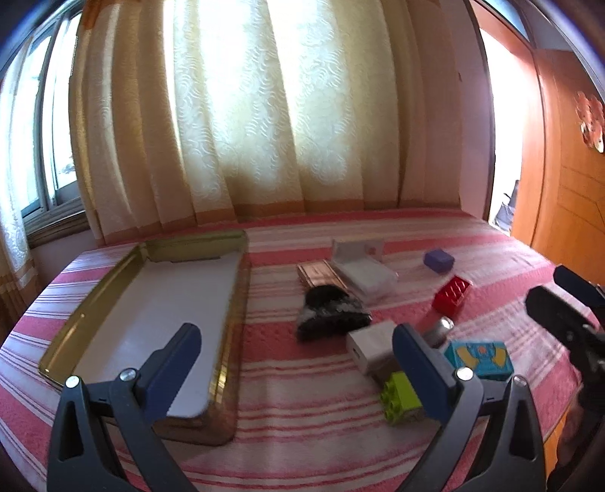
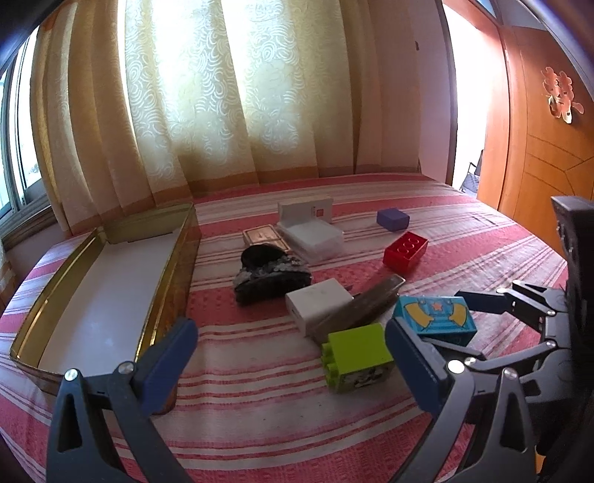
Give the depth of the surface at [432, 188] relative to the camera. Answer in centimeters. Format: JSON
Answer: {"answer_cm": 49.2}
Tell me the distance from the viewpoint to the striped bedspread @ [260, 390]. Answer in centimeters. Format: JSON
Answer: {"answer_cm": 13.5}
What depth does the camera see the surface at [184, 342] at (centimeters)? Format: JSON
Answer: {"answer_cm": 9.1}
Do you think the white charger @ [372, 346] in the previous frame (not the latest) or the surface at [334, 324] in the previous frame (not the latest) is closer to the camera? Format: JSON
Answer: {"answer": "white charger @ [372, 346] in the previous frame (not the latest)"}
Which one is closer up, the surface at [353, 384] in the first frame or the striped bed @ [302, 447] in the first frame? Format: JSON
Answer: {"answer": "striped bed @ [302, 447] in the first frame"}
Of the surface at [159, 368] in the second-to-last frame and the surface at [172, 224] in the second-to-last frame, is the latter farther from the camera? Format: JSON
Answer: {"answer": true}
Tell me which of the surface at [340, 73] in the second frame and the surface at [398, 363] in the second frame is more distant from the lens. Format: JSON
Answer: {"answer": "surface at [340, 73] in the second frame"}
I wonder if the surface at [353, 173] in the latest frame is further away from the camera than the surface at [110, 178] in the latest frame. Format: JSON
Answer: {"answer": true}
